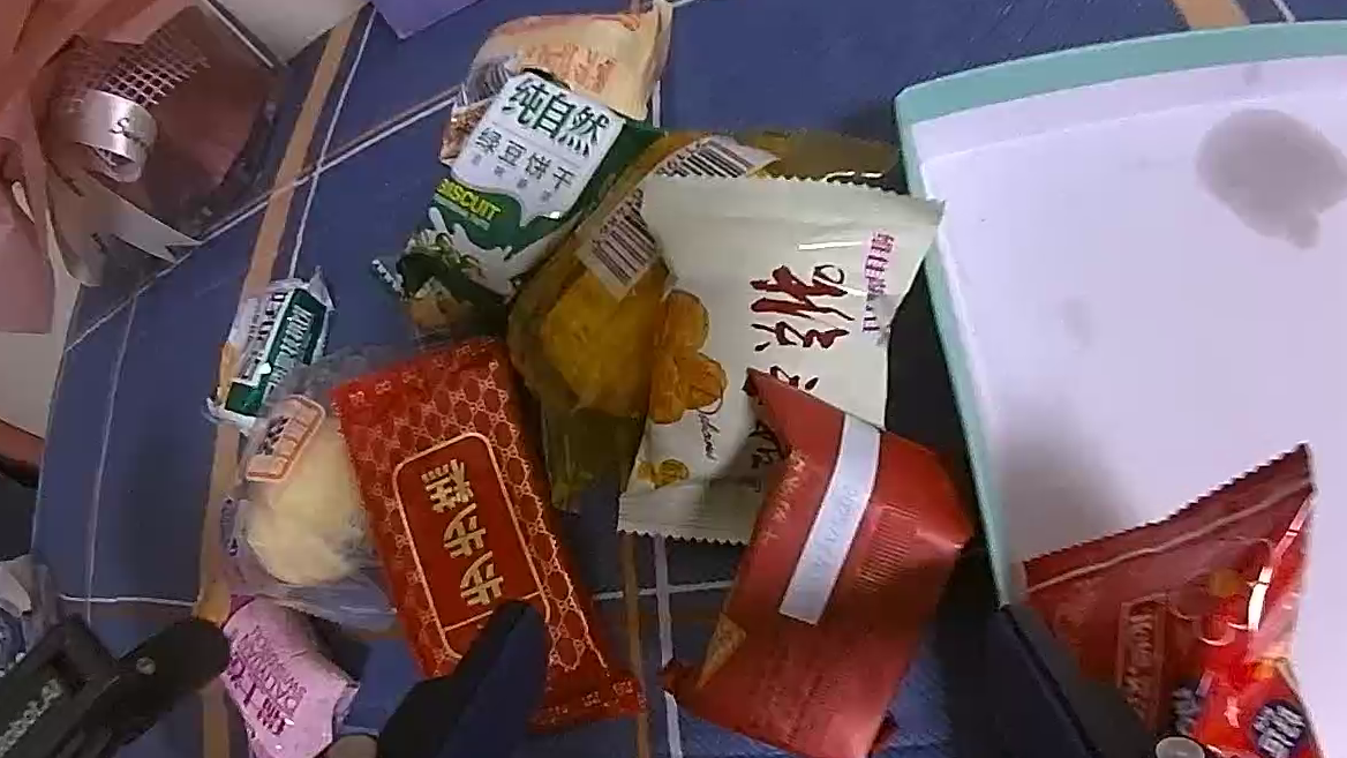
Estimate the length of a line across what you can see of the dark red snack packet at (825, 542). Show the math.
True size ~ 7.0 cm
Opposite edges: (751, 736), (871, 424)
Size in pixels = sqrt((871 - 751)**2 + (736 - 424)**2) = 334 px
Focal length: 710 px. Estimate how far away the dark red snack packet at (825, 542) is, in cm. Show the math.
Depth = focal length * true size / size in pixels = 710 * 7.0 / 334 = 14.9 cm
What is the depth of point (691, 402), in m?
0.154
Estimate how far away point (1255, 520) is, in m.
0.095
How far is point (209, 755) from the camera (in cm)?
22.2
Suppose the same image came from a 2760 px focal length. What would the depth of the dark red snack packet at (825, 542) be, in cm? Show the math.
Depth = focal length * true size / size in pixels = 2760 * 7.0 / 334 = 57.8 cm
